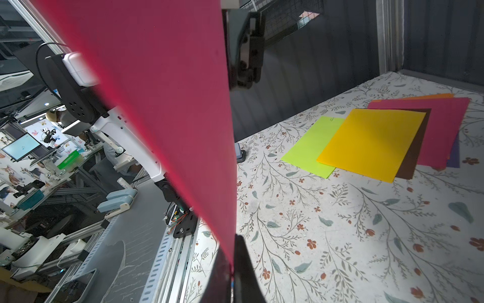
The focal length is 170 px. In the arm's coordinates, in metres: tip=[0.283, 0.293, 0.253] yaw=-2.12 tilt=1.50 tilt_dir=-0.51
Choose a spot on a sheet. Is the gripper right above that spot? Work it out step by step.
Sheet: at (368, 145)
Where the gripper would land: below the picture
Error right in the picture ≈ 0.233 m
Error up in the picture ≈ 0.287 m
Picture right, in the arm's axes = (cos(yaw), sin(yaw)) = (cos(-2.12), sin(-2.12)) = (-0.522, -0.853)
Picture up, in the arm's axes = (-sin(yaw), cos(yaw)) = (0.853, -0.522)
Move = error right * picture right + error up * picture up = 0.233 * (-0.522, -0.853) + 0.287 * (0.853, -0.522) = (0.123, -0.349) m
Goal = tip + move = (0.283, 0.293) + (0.123, -0.349) = (0.406, -0.056) m
Distance to move = sqrt(0.123^2 + (-0.349)^2) = 0.370 m
Lined up (within 0.02 m)? 0.370 >= 0.02, so no
